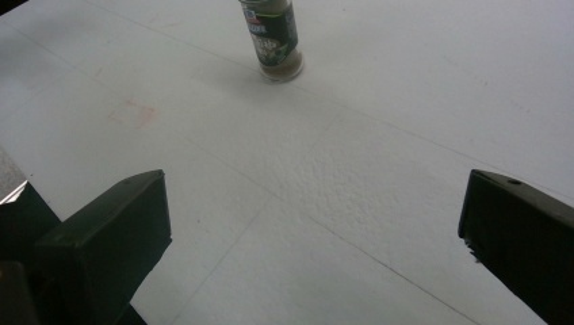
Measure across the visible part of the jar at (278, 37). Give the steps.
True span ≈ 3.6 cm
Edge pixels: (253, 42), (297, 34)
Span in the image = √((297 − 253)² + (42 − 34)²) = 45 px
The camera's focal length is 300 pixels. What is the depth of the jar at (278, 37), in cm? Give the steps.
Depth = focal length × true span ÷ span in the image = 300 × 3.6 ÷ 45 = 24.0 cm
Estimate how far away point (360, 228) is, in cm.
18.2
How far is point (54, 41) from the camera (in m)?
0.378
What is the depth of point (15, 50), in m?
0.380
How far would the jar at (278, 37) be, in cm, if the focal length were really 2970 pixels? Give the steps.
Depth = focal length × true span ÷ span in the image = 2970 × 3.6 ÷ 45 = 237.6 cm
